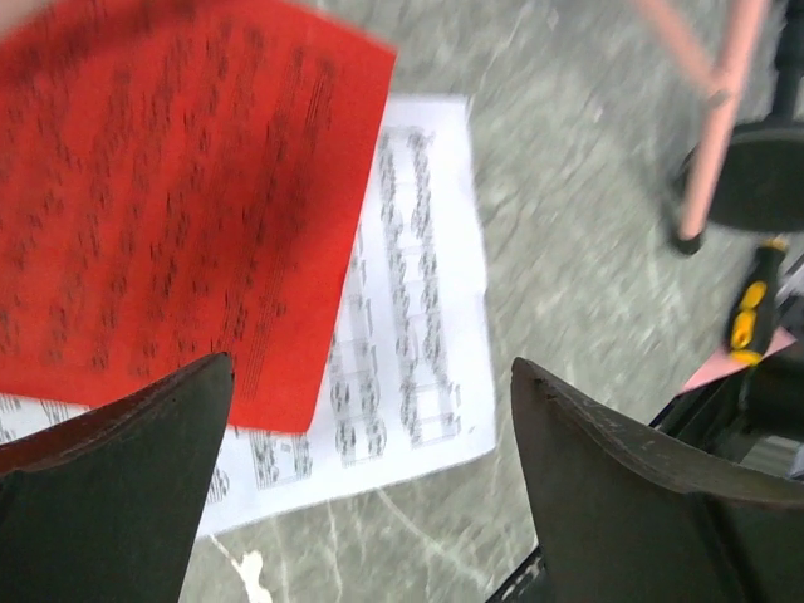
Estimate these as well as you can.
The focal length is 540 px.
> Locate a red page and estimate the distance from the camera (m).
(86, 201), 0.234 m
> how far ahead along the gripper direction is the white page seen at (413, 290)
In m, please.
Depth-wise, along the approach, the white page seen at (413, 290) lies in front of the fingers by 0.118 m.
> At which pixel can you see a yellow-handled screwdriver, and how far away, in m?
(750, 314), 0.414 m
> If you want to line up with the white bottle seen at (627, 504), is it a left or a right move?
I don't see any white bottle in this image.
